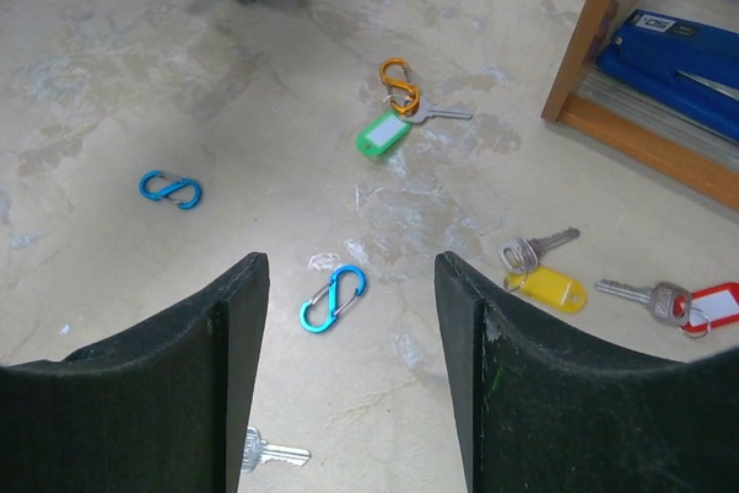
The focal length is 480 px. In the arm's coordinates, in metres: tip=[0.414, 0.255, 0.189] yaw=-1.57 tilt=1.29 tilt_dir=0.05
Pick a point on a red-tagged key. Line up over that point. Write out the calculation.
Red-tagged key: at (716, 305)
Going straight down, the gripper lands at: (394, 338)
Gap right in the picture: about 0.192 m
Gap up in the picture: about 0.014 m
Picture right, in the arm's axes = (cos(yaw), sin(yaw)) = (cos(-1.57), sin(-1.57)) = (0.001, -1.000)
Picture up, in the arm's axes = (-sin(yaw), cos(yaw)) = (1.000, 0.001)
Move = gap right * picture right + gap up * picture up = 0.192 * (0.001, -1.000) + 0.014 * (1.000, 0.001) = (0.014, -0.192) m
Target = tip + move = (0.414, 0.255) + (0.014, -0.192) = (0.428, 0.063) m
Length of the move = sqrt(0.014^2 + (-0.192)^2) = 0.193 m
Lined up already (within 0.02 m)? 0.193 >= 0.02, so no
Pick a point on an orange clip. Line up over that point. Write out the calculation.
Orange clip: at (410, 105)
Going straight down, the gripper lands at: (394, 338)
Gap right in the picture: about 0.018 m
Gap up in the picture: about 0.165 m
Picture right, in the arm's axes = (cos(yaw), sin(yaw)) = (cos(-1.57), sin(-1.57)) = (0.001, -1.000)
Picture up, in the arm's axes = (-sin(yaw), cos(yaw)) = (1.000, 0.001)
Move = gap right * picture right + gap up * picture up = 0.018 * (0.001, -1.000) + 0.165 * (1.000, 0.001) = (0.165, -0.018) m
Target = tip + move = (0.414, 0.255) + (0.165, -0.018) = (0.579, 0.237) m
Length of the move = sqrt(0.165^2 + (-0.018)^2) = 0.166 m
Lined up already (within 0.02 m)? 0.166 >= 0.02, so no
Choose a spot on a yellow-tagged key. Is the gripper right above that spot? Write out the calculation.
Yellow-tagged key: at (544, 284)
Going straight down, the gripper lands at: (394, 338)
Gap right in the picture: about 0.095 m
Gap up in the picture: about 0.030 m
Picture right, in the arm's axes = (cos(yaw), sin(yaw)) = (cos(-1.57), sin(-1.57)) = (0.001, -1.000)
Picture up, in the arm's axes = (-sin(yaw), cos(yaw)) = (1.000, 0.001)
Move = gap right * picture right + gap up * picture up = 0.095 * (0.001, -1.000) + 0.030 * (1.000, 0.001) = (0.030, -0.095) m
Target = tip + move = (0.414, 0.255) + (0.030, -0.095) = (0.444, 0.160) m
Length of the move = sqrt(0.030^2 + (-0.095)^2) = 0.100 m
Lined up (within 0.02 m)? 0.100 >= 0.02, so no
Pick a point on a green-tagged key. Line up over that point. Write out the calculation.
Green-tagged key: at (388, 129)
Going straight down, the gripper lands at: (394, 338)
Gap right in the picture: about 0.001 m
Gap up in the picture: about 0.146 m
Picture right, in the arm's axes = (cos(yaw), sin(yaw)) = (cos(-1.57), sin(-1.57)) = (0.001, -1.000)
Picture up, in the arm's axes = (-sin(yaw), cos(yaw)) = (1.000, 0.001)
Move = gap right * picture right + gap up * picture up = 0.001 * (0.001, -1.000) + 0.146 * (1.000, 0.001) = (0.146, -0.001) m
Target = tip + move = (0.414, 0.255) + (0.146, -0.001) = (0.560, 0.254) m
Length of the move = sqrt(0.146^2 + (-0.001)^2) = 0.146 m
Lined up already (within 0.02 m)? 0.146 >= 0.02, so no
